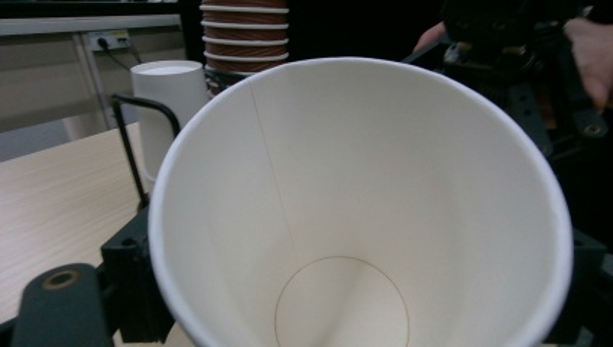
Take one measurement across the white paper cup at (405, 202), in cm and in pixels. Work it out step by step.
True span ≈ 8.5 cm
Edge pixels: (152, 202), (564, 202)
Apparent span = 564 - 152 = 412 px
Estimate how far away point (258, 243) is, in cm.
11.9
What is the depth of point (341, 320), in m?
0.138
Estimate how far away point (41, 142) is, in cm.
177.3
